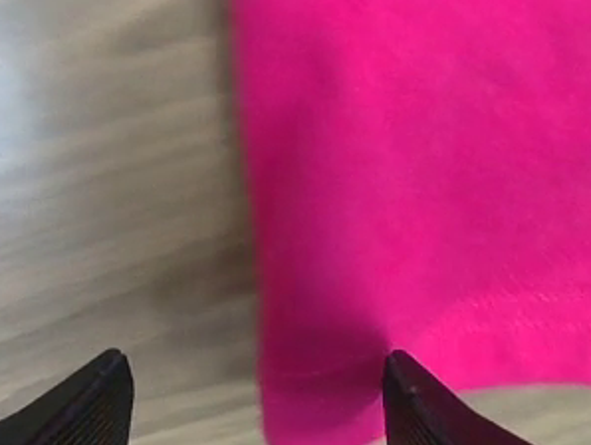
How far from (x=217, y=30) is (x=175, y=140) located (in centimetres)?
2.2

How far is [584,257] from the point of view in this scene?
164mm

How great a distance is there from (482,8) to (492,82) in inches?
0.54

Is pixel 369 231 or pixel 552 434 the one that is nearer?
pixel 369 231

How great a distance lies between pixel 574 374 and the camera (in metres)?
0.181

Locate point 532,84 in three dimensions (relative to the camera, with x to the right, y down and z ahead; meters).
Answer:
(0.043, -0.025, 0.143)

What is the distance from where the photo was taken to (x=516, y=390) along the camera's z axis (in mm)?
187

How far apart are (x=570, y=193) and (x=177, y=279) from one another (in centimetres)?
8.1

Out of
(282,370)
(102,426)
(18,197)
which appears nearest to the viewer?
(102,426)

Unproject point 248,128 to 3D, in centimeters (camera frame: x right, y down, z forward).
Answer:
(-0.8, -1.7, 14.0)

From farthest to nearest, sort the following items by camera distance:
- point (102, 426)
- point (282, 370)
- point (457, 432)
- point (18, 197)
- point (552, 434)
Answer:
1. point (552, 434)
2. point (282, 370)
3. point (18, 197)
4. point (102, 426)
5. point (457, 432)

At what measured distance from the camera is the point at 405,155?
0.480ft

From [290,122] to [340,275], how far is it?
33mm

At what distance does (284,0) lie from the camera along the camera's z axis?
129 mm

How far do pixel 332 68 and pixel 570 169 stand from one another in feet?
0.173

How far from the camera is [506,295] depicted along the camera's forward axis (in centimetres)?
16.7

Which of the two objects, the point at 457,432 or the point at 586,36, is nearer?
the point at 457,432

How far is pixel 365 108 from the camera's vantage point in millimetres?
140

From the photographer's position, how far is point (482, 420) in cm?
10.5

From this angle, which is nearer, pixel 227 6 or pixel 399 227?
pixel 227 6

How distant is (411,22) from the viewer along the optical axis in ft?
0.442

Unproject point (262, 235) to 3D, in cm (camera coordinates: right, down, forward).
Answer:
(-0.6, 0.3, 15.0)
